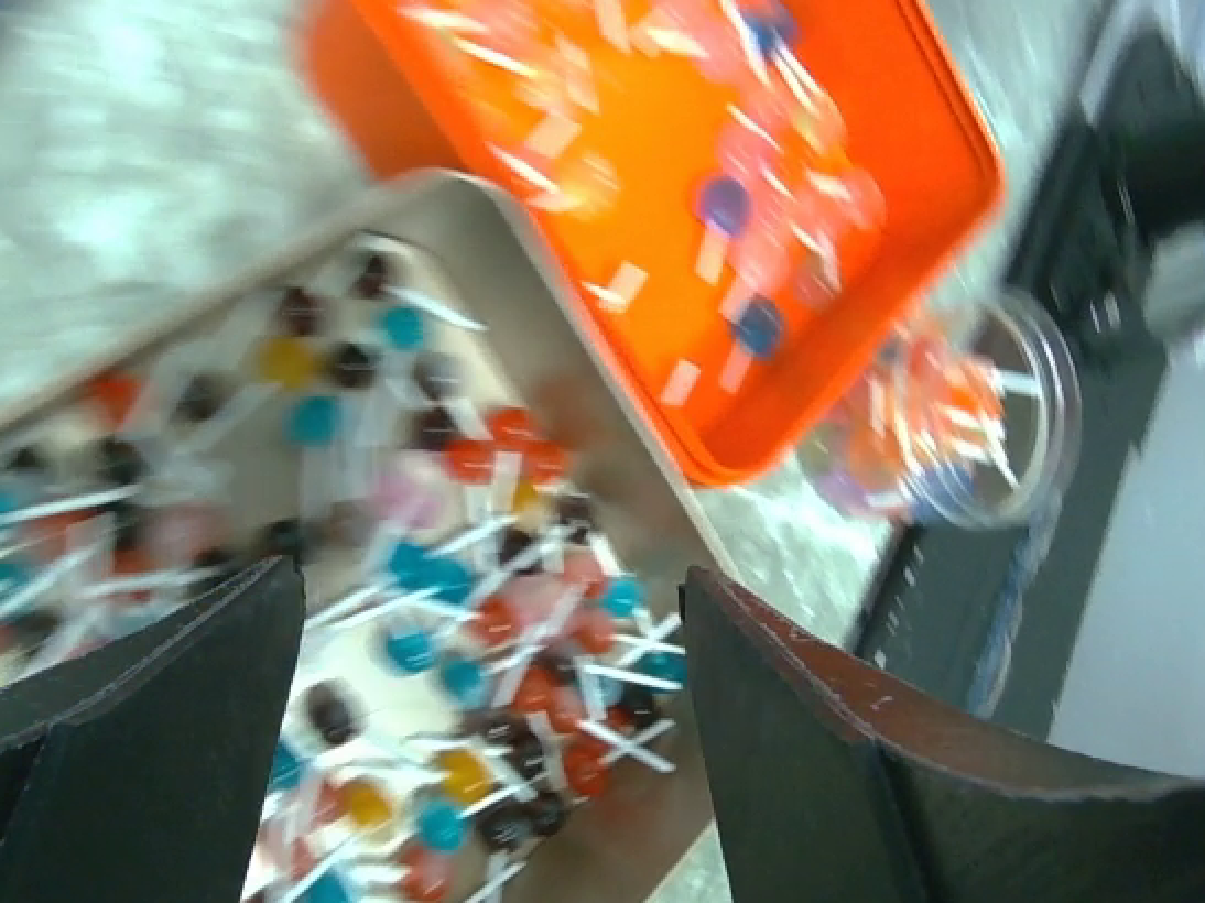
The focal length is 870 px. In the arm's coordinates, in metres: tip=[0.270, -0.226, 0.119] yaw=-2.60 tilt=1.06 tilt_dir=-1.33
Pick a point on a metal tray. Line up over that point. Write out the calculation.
Metal tray: at (584, 884)
Where the gripper would land: (339, 578)
Offset right in the image ≈ 0.066 m
Offset up in the image ≈ -0.084 m
Image right, in the arm's axes = (cos(yaw), sin(yaw)) = (cos(-2.60), sin(-2.60)) = (-0.857, -0.516)
Image up, in the arm's axes = (-sin(yaw), cos(yaw)) = (0.516, -0.857)
Move = offset right × image right + offset up × image up = 0.066 × (-0.857, -0.516) + (-0.084) × (0.516, -0.857) = (-0.100, 0.038) m
Goal = tip + move = (0.270, -0.226) + (-0.100, 0.038) = (0.170, -0.188) m
Distance to move = √((-0.100)² + 0.038²) = 0.107 m
Lined up already (within 0.02 m)? 0.107 ≥ 0.02, so no
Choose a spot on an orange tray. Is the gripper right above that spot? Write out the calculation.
Orange tray: at (869, 45)
Where the gripper would land: (339, 578)
Offset right in the image ≈ 0.180 m
Offset up in the image ≈ 0.195 m
Image right, in the arm's axes = (cos(yaw), sin(yaw)) = (cos(-2.60), sin(-2.60)) = (-0.857, -0.516)
Image up, in the arm's axes = (-sin(yaw), cos(yaw)) = (0.516, -0.857)
Move = offset right × image right + offset up × image up = 0.180 × (-0.857, -0.516) + 0.195 × (0.516, -0.857) = (-0.054, -0.260) m
Goal = tip + move = (0.270, -0.226) + (-0.054, -0.260) = (0.216, -0.486) m
Distance to move = √((-0.054)² + (-0.260)²) = 0.266 m
Lined up (within 0.02 m)? 0.266 ≥ 0.02, so no
